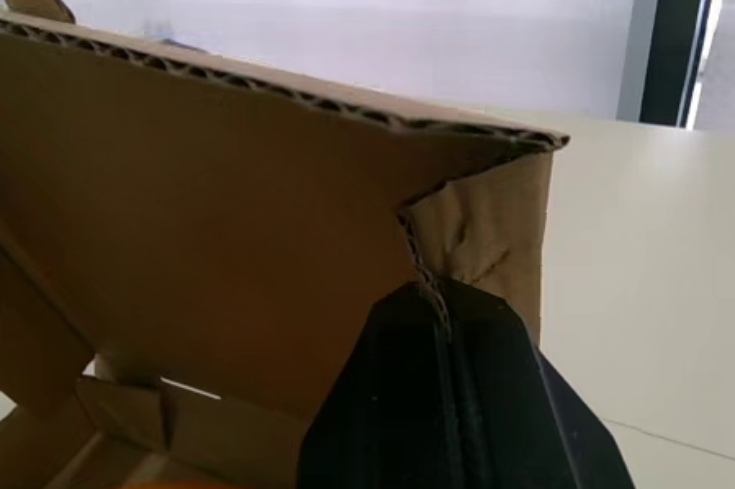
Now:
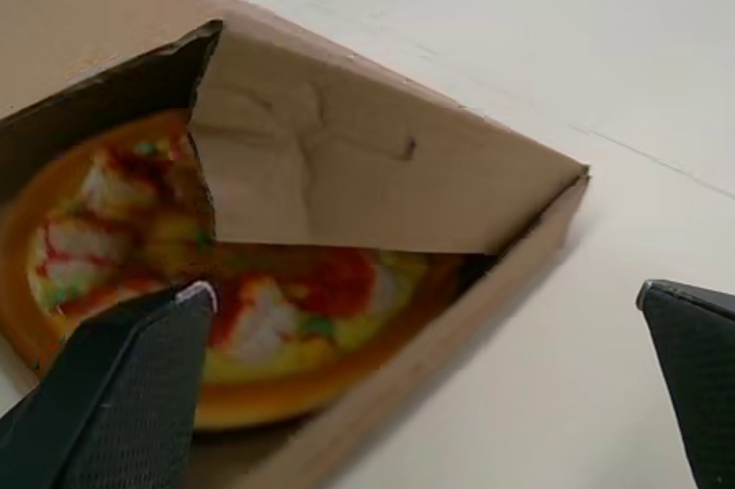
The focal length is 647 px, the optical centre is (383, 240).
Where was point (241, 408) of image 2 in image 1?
out of view
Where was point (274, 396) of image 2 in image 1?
out of view
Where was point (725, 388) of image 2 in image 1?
on the gripper
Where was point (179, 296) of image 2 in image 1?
on the gripper
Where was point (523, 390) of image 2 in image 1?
out of view
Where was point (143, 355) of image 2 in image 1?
on the gripper
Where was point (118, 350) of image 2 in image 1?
on the gripper
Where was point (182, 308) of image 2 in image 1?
on the gripper
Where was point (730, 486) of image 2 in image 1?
on the gripper
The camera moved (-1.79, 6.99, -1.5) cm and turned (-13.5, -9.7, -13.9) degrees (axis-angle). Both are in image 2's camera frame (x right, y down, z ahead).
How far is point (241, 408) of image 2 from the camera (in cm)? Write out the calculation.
Same point in image 1: out of view, so can't triangulate
Estimated depth ≈ 17.9 cm
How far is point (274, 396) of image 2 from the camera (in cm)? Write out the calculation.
Same point in image 1: out of view, so can't triangulate
Estimated depth ≈ 18.2 cm
